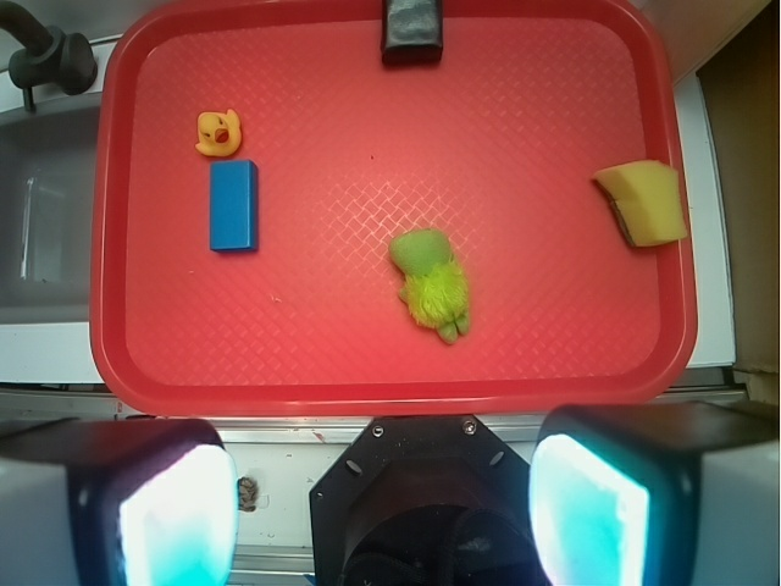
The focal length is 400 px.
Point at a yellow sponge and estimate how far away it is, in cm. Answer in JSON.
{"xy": [644, 203], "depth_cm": 25.1}
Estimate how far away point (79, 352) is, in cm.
29.2
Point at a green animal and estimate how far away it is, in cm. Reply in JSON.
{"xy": [431, 282], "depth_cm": 25.3}
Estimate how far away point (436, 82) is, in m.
0.281
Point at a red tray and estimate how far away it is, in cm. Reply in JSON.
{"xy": [537, 354], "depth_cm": 27.0}
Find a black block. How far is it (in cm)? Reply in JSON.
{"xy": [413, 31], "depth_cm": 26.5}
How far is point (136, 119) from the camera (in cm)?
28.8
